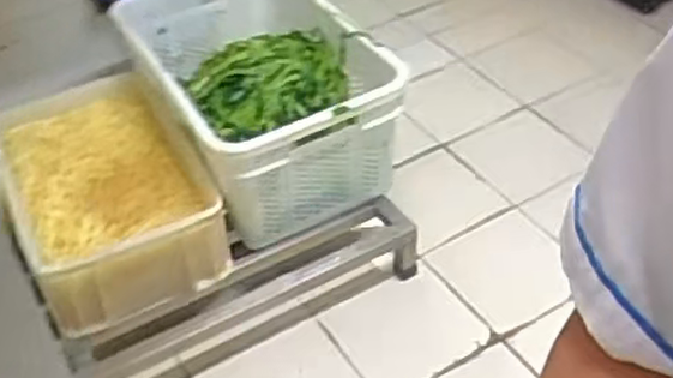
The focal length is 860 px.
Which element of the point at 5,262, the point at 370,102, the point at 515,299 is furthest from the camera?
the point at 515,299

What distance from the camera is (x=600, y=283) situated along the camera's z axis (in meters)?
0.403

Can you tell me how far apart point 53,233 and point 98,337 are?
22.6 cm

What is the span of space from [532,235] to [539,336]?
28.0 cm

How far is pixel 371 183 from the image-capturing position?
1938mm

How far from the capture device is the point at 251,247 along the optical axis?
1.925 meters

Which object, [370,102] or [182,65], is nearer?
[370,102]

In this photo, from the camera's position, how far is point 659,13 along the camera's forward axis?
104.50 inches

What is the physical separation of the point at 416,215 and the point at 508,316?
1.165 feet

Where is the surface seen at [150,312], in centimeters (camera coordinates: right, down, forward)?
(-37.5, 24.9, 175.1)

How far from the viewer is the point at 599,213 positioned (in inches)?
15.90

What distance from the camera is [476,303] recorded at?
1.937 m

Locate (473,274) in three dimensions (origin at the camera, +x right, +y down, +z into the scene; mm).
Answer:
(314, 195, 1981)

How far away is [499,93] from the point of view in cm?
251.5

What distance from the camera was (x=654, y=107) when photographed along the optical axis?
37.2 cm

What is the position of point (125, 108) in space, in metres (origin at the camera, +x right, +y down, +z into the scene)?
(-0.503, -0.192, 2.052)

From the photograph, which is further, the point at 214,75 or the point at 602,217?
the point at 214,75

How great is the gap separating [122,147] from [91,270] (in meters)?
0.421

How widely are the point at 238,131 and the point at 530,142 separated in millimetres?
882

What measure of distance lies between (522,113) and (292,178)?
930 millimetres

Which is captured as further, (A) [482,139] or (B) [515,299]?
(A) [482,139]

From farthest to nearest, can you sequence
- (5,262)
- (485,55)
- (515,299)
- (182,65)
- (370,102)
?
1. (485,55)
2. (182,65)
3. (515,299)
4. (370,102)
5. (5,262)

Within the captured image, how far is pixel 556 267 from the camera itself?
194.8 centimetres
